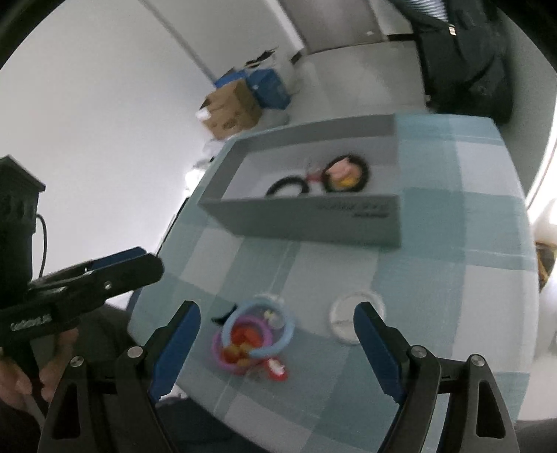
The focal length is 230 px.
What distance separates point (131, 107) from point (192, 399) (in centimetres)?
114.4

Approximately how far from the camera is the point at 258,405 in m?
0.136

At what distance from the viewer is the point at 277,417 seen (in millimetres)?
125

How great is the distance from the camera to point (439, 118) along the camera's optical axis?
209 mm

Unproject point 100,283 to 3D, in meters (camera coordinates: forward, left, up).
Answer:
(0.093, 0.096, -0.029)

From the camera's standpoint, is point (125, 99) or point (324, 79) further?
point (324, 79)

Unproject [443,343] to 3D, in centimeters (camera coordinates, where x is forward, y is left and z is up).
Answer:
(10.6, -10.9, -7.4)

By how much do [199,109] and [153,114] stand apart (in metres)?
0.254

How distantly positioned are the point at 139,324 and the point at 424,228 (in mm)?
349

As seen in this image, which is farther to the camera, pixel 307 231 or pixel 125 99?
pixel 125 99

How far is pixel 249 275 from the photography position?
21.5cm

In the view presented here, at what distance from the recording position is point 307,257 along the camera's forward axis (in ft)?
0.647

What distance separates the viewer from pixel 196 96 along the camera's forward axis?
3.515 feet

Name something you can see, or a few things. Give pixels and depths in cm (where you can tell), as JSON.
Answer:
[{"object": "grey box", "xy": [301, 222], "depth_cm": 18.1}, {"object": "cardboard box", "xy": [231, 109], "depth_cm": 99.7}, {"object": "tablecloth", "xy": [457, 244], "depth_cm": 13.6}, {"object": "clear white ring", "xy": [348, 318]}]

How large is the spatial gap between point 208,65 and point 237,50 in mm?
340

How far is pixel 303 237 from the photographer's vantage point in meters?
0.202

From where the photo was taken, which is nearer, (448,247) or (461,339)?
(461,339)

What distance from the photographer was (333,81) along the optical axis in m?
1.303
